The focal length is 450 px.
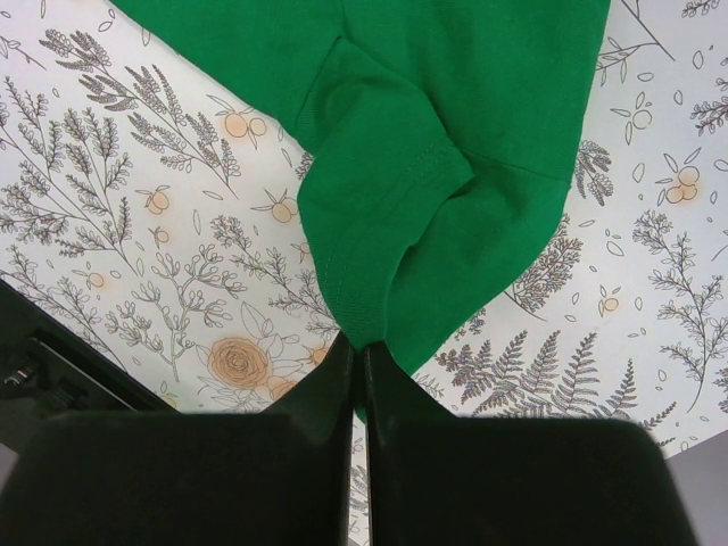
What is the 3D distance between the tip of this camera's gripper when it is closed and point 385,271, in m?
0.03

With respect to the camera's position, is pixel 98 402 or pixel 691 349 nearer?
pixel 691 349

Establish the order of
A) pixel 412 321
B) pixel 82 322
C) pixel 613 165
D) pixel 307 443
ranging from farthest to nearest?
pixel 82 322 → pixel 613 165 → pixel 412 321 → pixel 307 443

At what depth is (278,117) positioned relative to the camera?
0.21 metres

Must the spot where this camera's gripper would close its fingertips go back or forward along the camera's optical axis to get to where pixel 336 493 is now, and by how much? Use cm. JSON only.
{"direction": "back", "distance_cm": 9.5}

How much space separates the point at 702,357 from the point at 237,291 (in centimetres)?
26.4

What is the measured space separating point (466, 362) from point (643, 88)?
16.2 centimetres

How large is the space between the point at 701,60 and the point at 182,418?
0.24 m

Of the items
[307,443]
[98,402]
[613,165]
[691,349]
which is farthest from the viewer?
[98,402]

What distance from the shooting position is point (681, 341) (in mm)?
244

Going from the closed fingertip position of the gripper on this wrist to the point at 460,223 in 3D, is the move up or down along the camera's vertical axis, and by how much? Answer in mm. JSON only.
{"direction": "up", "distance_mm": 42}

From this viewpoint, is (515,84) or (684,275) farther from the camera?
(684,275)

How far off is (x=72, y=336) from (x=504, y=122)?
11.11 inches

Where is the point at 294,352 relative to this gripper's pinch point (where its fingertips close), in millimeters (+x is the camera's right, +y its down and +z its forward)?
(-41, 26, 121)

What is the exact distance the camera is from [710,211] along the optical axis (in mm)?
213

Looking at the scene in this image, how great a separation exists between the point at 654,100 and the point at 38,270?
1.103 feet

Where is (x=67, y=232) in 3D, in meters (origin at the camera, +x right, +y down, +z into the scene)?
(-0.167, -0.026, 0.249)

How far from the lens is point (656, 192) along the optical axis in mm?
212

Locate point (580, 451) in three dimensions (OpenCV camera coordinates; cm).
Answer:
(1.6, 1.2, 3.2)

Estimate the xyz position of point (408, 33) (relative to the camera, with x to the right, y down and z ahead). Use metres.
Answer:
(0.019, -0.103, 0.187)

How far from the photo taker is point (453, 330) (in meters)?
0.19

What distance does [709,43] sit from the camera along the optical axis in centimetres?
18.5

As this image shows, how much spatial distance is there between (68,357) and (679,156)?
0.36 meters

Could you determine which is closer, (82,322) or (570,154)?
(570,154)

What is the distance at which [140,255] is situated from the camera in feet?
0.82

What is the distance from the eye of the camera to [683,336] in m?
0.24

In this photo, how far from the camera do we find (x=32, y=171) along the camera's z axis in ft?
0.77
